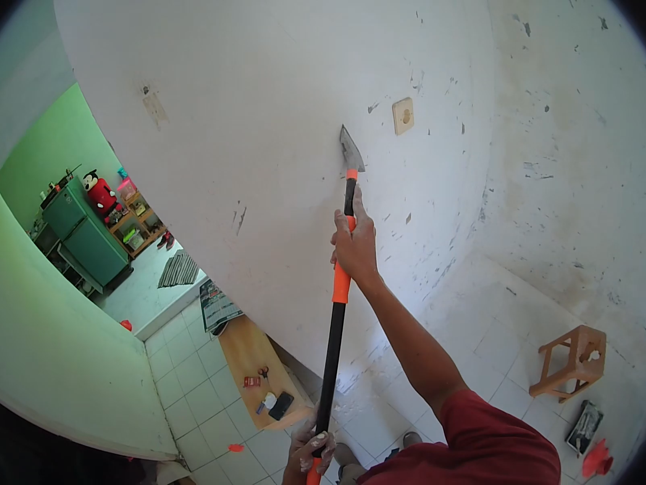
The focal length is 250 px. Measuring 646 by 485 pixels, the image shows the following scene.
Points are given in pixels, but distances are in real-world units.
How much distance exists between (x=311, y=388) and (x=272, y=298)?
44.89 inches

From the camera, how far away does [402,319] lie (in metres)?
0.369

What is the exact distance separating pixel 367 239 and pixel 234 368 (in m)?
1.225

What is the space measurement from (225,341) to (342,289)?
1263 millimetres

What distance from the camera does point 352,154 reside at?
1.489 ft

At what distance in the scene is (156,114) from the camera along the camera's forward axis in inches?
9.04

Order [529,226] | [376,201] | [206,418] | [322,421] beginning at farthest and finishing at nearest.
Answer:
[206,418], [529,226], [376,201], [322,421]

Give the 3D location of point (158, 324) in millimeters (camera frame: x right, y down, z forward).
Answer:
(-1612, 806, 1954)

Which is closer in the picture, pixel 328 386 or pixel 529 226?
pixel 328 386

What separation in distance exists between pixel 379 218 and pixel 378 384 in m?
1.135

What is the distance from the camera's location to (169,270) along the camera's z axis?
2.245 m

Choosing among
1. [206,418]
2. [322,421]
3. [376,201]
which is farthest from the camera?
[206,418]

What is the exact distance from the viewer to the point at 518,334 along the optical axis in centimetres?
124.4

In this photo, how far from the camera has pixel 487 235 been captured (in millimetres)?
1576

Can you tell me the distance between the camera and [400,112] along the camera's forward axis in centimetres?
51.2

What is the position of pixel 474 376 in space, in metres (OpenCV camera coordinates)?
(0.966, 0.846, 1.189)

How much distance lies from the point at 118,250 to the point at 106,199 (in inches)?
25.54

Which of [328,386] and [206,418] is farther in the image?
[206,418]

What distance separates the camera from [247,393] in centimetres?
109.9

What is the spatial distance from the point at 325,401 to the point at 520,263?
1.792 m

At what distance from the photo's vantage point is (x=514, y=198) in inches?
47.58

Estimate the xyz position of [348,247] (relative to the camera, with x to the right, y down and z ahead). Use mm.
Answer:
(39, 8, 385)

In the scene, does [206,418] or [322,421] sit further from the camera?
[206,418]
